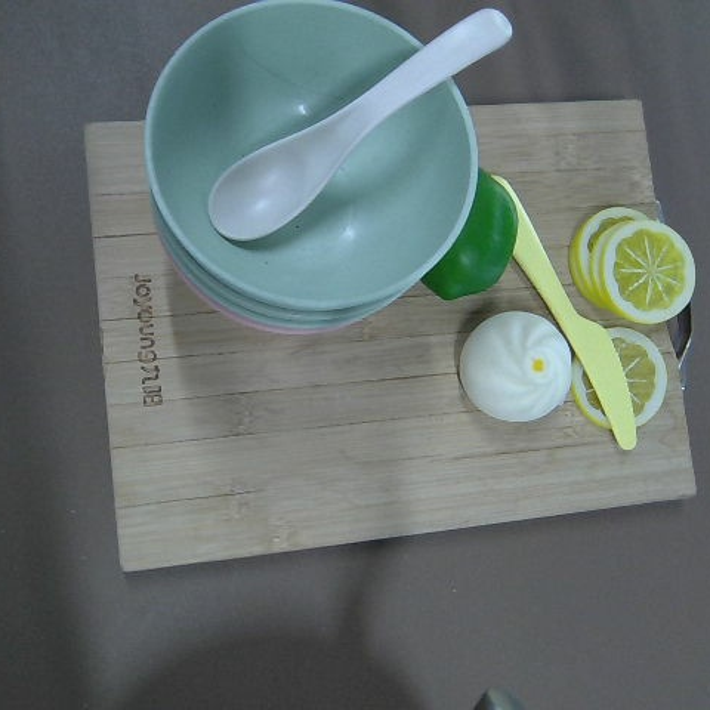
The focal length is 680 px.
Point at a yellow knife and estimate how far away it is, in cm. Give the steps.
Position in the image: (587, 336)
Endpoints: (494, 176), (635, 427)
Size in the image = sqrt((635 - 494)**2 + (427 - 176)**2) = 288 px
Physical size ~ 16.5 cm
Distance from the camera = focal length * physical size / size in the image = 680 * 16.5 / 288 = 39.0 cm
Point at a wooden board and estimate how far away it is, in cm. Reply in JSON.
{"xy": [286, 443], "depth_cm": 36.7}
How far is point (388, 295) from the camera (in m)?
0.267
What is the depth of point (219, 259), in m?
0.301
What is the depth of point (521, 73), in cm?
41.3
